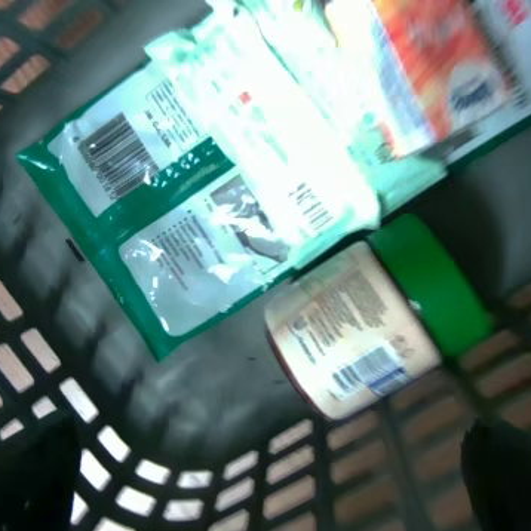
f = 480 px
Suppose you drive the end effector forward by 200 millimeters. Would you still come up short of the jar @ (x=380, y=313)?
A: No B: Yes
A
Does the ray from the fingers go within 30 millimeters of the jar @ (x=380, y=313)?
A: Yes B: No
B
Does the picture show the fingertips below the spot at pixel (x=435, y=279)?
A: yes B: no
A
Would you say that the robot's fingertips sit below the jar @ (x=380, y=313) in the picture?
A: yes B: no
A
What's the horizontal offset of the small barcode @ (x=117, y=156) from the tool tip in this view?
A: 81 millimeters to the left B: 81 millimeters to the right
A
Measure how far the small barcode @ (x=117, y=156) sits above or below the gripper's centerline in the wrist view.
11 millimeters up
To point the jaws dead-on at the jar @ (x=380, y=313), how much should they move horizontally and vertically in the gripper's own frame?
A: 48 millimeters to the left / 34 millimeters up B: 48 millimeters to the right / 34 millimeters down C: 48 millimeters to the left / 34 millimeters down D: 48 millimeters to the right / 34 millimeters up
B
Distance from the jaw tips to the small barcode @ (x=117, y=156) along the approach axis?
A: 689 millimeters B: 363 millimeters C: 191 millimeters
C
